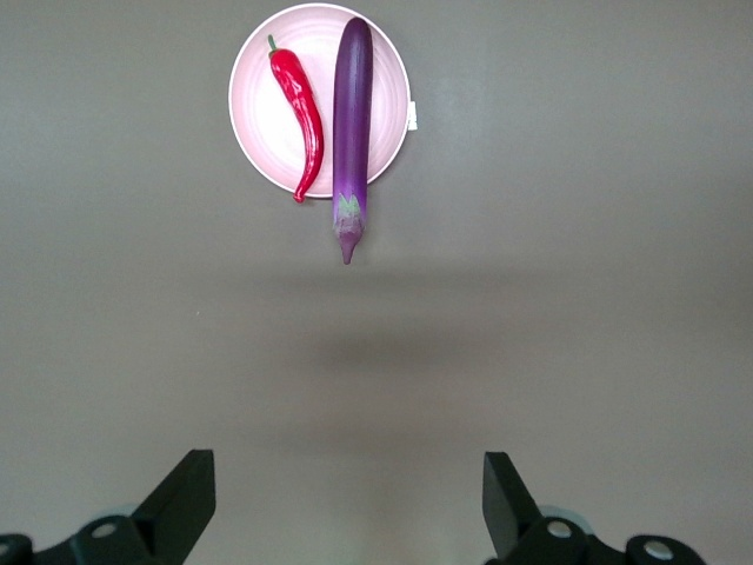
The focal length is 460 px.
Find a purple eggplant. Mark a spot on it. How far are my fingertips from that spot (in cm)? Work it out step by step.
Where the fingertips would meet: at (351, 460), depth ≈ 16.4 cm
Purple eggplant: at (354, 67), depth ≈ 46.0 cm
Forward = object depth - fingertip depth = 46.0 - 16.4 = 29.6 cm
Right of the fingertips ≈ -1.5 cm
Down from the fingertips ≈ -28.5 cm
Total distance = sqrt(forward^2 + right^2 + down^2) = sqrt(29.6^2 + (-1.5)^2 + (-28.5)^2) = 41.1 cm
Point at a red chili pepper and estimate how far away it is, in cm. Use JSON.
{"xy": [288, 73], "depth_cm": 48.3}
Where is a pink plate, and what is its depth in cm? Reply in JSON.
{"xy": [307, 30], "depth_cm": 49.1}
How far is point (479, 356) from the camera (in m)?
0.57
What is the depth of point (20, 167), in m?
0.55
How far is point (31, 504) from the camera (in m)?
0.65
